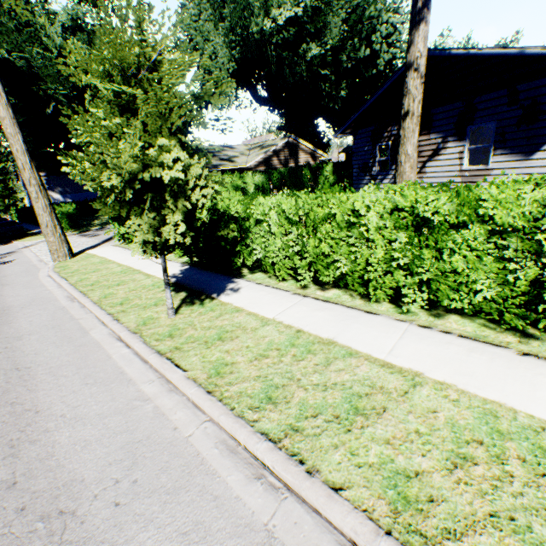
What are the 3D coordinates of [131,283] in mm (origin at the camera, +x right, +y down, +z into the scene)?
(-4400, 332, 8508)

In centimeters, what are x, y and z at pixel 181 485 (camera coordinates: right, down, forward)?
(-92, 214, 275)

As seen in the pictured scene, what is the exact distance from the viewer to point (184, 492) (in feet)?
8.80

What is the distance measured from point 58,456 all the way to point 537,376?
230 inches

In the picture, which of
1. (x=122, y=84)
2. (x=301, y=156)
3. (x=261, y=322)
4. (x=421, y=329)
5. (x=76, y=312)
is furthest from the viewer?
(x=301, y=156)

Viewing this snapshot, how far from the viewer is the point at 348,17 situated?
82.0 feet

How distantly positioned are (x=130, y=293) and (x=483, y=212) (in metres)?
8.12

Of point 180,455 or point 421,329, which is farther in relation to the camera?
point 421,329

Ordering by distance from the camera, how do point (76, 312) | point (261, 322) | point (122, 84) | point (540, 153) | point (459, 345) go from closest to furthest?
point (122, 84), point (459, 345), point (261, 322), point (76, 312), point (540, 153)

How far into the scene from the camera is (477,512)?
7.12 ft

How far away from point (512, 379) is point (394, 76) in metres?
13.9

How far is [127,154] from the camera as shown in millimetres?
3268

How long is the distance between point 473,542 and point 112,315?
7012mm

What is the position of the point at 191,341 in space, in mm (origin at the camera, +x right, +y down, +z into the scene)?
(-1491, 1257, 4996)

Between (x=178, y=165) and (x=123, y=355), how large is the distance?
11.8 feet

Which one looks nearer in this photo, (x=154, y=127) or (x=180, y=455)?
(x=180, y=455)

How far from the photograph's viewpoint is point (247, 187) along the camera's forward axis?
18.4m

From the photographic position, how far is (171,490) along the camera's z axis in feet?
8.92

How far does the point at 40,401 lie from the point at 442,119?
15356mm

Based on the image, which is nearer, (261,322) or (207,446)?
(207,446)

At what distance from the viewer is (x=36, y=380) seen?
4.66 meters

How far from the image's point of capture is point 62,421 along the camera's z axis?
12.2 feet

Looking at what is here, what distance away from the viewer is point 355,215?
525 centimetres
